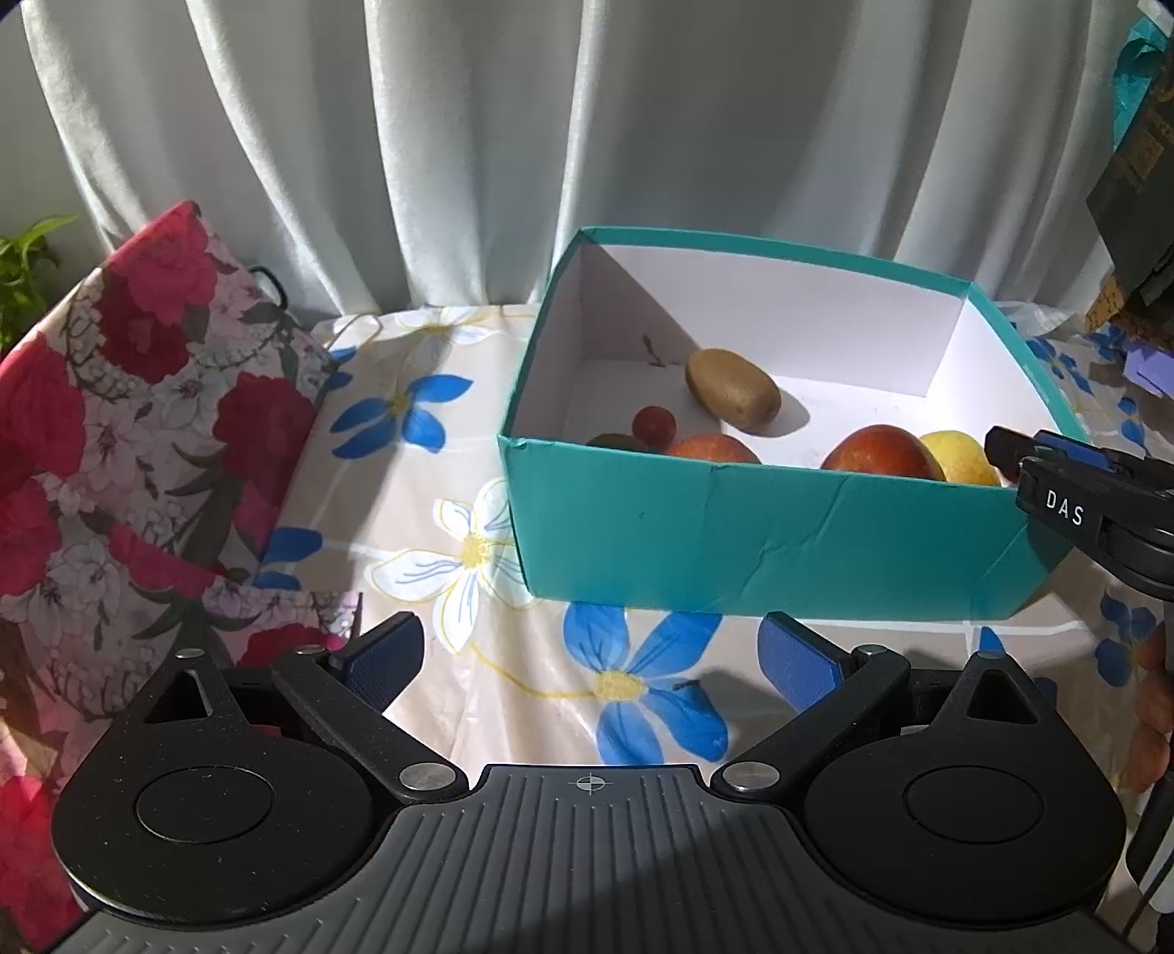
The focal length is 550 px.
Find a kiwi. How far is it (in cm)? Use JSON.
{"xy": [732, 398], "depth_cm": 33.1}
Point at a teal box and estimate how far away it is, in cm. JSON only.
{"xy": [734, 536], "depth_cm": 21.4}
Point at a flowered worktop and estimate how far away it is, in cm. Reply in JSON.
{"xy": [456, 456], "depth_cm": 34.2}
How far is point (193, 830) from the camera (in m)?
0.042
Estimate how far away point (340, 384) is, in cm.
40.1
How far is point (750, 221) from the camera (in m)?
0.439
